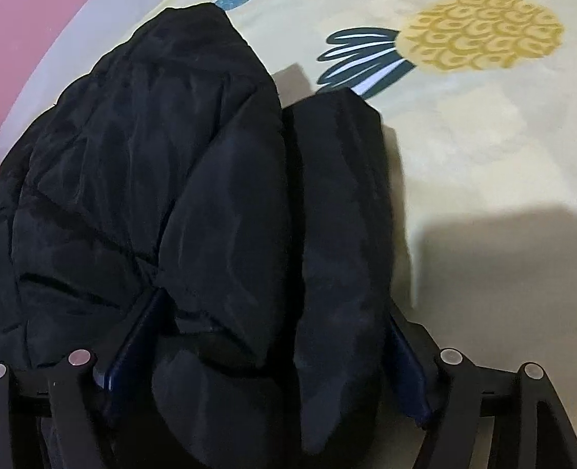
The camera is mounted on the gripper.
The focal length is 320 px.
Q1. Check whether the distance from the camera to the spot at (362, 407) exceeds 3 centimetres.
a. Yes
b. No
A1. a.

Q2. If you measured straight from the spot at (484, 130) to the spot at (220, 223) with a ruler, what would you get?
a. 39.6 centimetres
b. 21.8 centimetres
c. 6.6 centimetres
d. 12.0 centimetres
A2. d.

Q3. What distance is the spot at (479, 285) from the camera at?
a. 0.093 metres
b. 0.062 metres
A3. a.

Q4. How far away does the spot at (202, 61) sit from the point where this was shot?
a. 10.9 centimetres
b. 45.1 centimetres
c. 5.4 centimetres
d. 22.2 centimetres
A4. a.

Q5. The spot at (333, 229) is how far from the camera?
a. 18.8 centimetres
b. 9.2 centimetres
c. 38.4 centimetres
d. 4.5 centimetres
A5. b.

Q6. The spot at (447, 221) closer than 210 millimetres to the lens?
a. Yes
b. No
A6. a.

